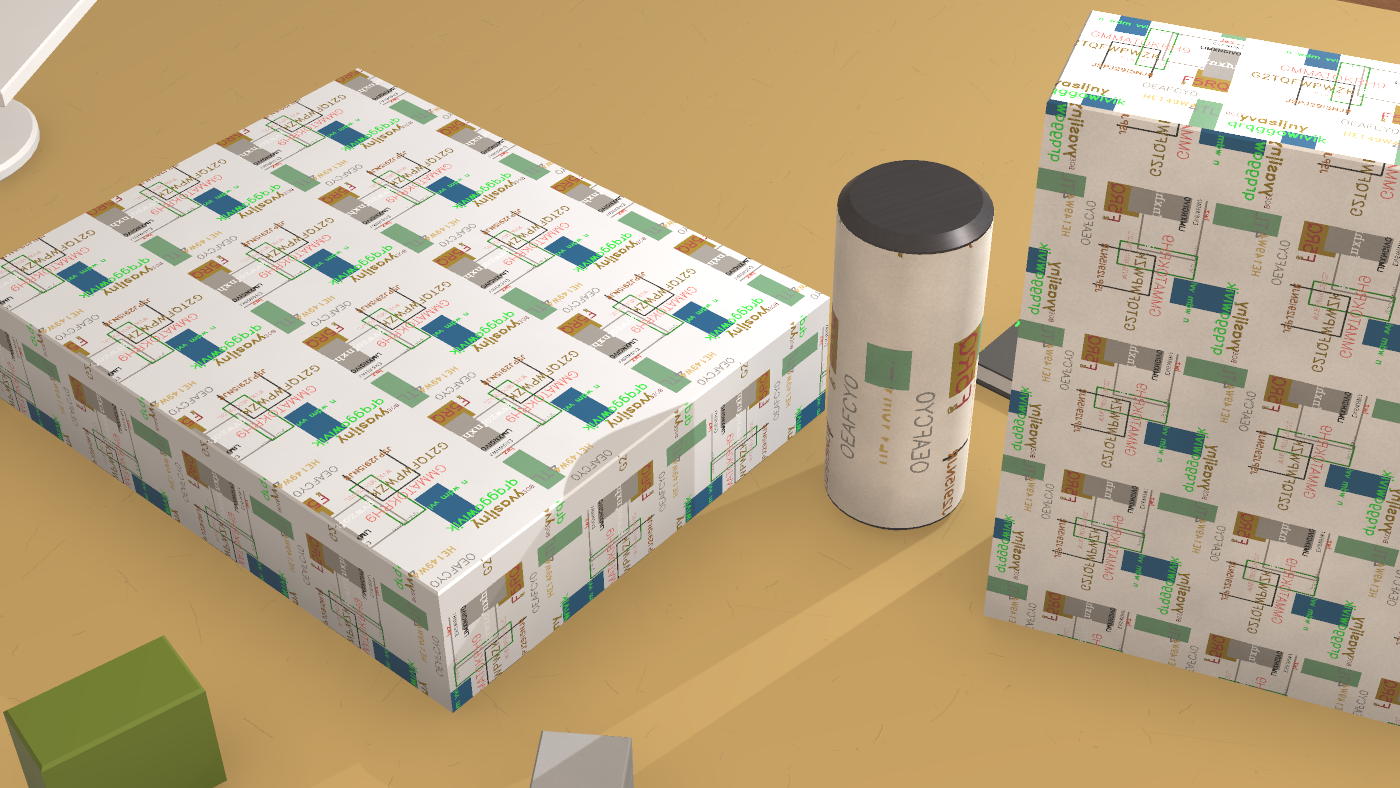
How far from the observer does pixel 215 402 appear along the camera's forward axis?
71.4 centimetres

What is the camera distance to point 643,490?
0.71m

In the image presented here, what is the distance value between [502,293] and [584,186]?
78mm

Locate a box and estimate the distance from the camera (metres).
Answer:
(409, 371), 0.727 metres

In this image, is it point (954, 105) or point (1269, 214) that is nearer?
point (1269, 214)

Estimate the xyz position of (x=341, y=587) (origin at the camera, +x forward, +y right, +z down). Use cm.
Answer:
(68.5, -12.2, 6.6)

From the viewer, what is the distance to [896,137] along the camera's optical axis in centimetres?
95.2

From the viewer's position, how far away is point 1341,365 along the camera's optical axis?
59.3 centimetres

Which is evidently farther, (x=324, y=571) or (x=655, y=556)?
(x=655, y=556)

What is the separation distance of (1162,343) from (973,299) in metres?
0.09

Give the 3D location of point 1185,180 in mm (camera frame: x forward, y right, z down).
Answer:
(575, 139, -61)

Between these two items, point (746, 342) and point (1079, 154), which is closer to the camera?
point (1079, 154)

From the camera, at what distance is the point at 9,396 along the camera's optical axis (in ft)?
2.62

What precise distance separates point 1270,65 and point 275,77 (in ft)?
1.83

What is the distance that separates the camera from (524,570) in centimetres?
67.5

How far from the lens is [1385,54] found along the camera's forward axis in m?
1.01

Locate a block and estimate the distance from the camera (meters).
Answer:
(121,727), 0.615 meters

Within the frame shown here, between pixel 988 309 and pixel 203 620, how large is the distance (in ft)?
1.14

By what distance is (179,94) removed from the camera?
985mm
